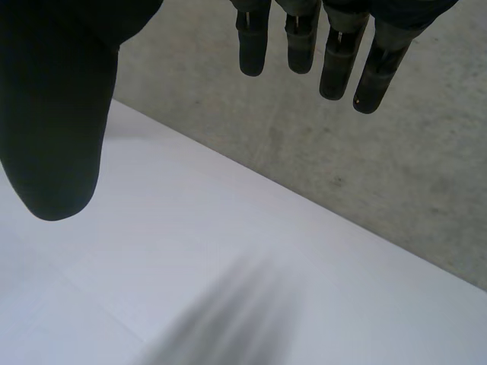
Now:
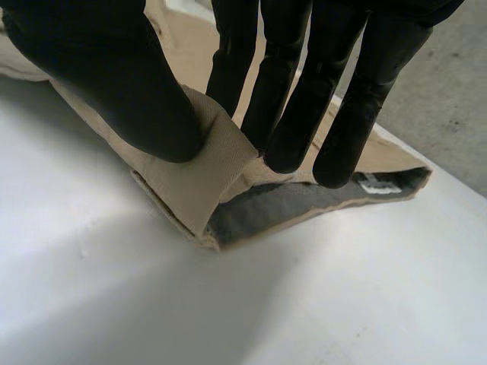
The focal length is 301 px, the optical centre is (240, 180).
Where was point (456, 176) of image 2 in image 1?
[350, 219]
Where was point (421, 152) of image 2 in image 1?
[321, 204]
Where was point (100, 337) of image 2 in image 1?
out of view
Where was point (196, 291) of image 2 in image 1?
out of view
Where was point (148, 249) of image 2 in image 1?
out of view
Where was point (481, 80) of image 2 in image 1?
[347, 147]
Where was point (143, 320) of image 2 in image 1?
out of view
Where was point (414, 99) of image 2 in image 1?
[306, 165]
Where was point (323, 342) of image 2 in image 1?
out of view
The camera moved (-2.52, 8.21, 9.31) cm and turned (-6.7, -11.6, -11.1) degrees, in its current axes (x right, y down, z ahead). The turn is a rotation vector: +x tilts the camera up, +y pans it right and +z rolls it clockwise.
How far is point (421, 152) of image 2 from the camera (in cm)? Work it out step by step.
In image 1: (321, 204)
Lens distortion: small
With the camera's turn undone = (321, 204) rotated by (6.7, 11.6, 11.1) degrees = (387, 192)
Shift in y = 192 - 152 = 40 px
Pixels from centre = 192 - 180 = 12 px
Depth = (focal length × move down - pixels from centre × move ahead) / shift = (301 × 8.21 - 12 × 9.31) / 40 = (2471.21 - 111.72) / 40 = 2359.49 / 40 = 59.0 cm
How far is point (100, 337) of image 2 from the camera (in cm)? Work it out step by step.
In image 1: out of view, so can't triangulate
Depth ≈ 10.5 cm
